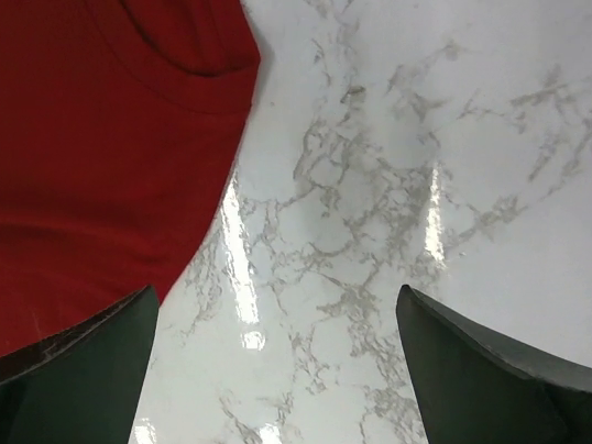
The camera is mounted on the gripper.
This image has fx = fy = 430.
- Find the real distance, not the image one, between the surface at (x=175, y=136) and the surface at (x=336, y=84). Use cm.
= 9.1
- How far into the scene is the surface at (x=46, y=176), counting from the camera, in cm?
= 25.6
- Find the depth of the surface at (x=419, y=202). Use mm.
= 229
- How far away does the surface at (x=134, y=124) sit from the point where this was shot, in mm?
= 240
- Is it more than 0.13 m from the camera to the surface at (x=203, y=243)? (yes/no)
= Yes
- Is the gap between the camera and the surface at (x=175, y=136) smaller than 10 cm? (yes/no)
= No
